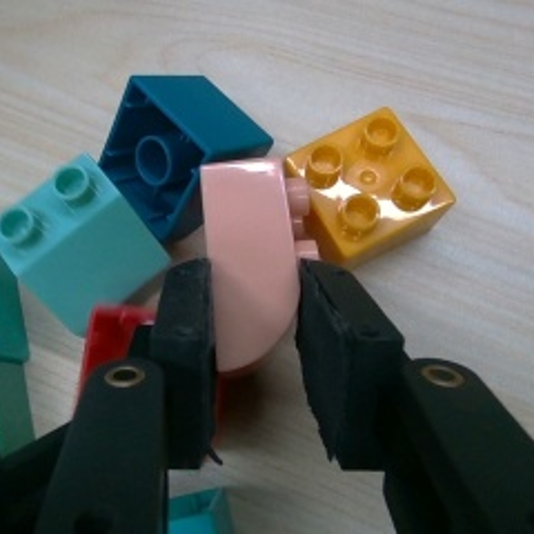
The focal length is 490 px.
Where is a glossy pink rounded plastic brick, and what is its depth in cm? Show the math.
Position in the image: (248, 261)
Opposite edges: (253, 158), (271, 348)
Span in pixels = sqrt((271 - 253)^2 + (348 - 158)^2) = 191 px
Physical span: about 3.7 cm
Distance from the camera = focal length * physical span / span in pixels = 490 * 3.7 / 191 = 9.5 cm
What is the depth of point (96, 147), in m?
0.15
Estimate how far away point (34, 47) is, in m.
0.17
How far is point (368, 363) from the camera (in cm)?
7.1
